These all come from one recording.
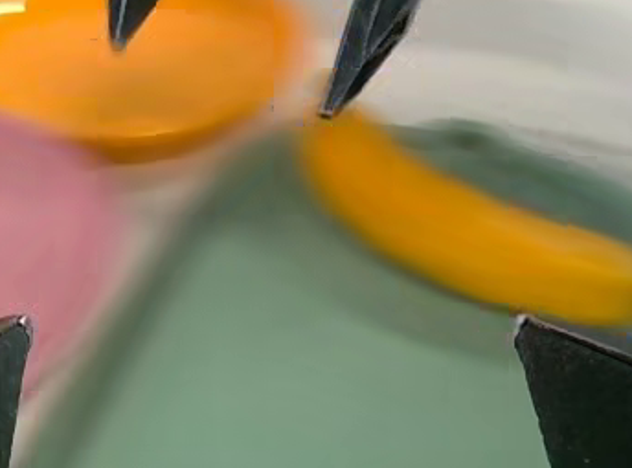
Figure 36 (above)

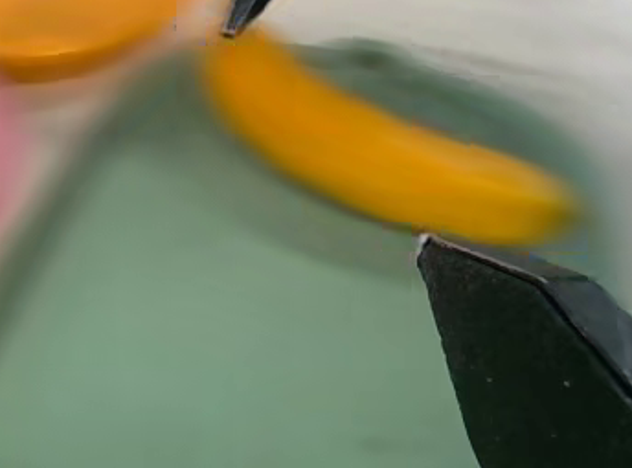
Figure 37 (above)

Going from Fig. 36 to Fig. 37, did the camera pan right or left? Right.
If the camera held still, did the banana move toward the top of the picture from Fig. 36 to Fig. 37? Yes.
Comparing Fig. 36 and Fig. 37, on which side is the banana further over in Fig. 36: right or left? Right.
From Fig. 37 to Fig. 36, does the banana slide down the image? Yes.
